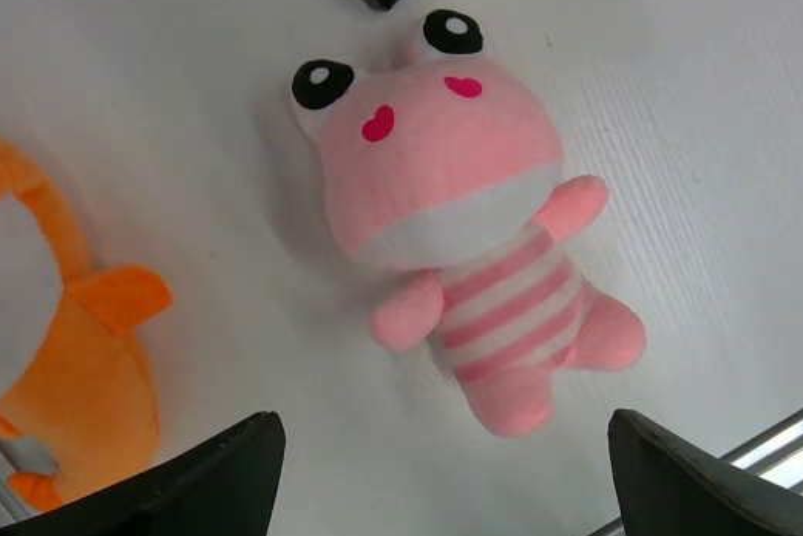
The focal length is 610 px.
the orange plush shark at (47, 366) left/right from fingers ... left by 16.6cm
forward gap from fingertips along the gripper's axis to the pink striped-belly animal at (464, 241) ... 12.6cm
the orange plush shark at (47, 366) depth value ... 25.0cm
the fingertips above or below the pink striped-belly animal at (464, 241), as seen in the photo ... below
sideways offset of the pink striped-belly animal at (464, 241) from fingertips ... right by 0.8cm
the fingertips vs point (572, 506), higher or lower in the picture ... higher
